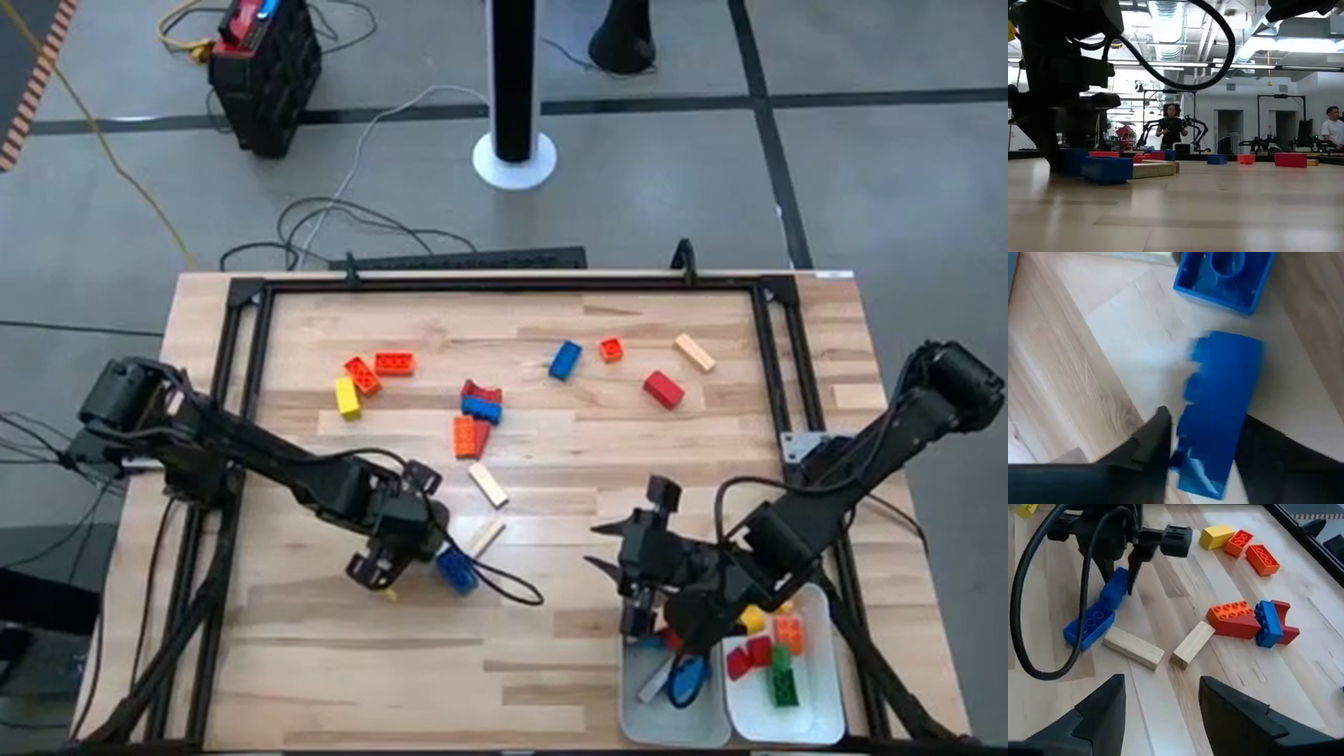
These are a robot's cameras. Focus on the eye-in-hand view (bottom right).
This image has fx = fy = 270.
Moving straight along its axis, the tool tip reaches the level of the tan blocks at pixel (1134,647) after 21 cm.
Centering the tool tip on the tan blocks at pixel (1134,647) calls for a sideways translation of 2 cm to the left.
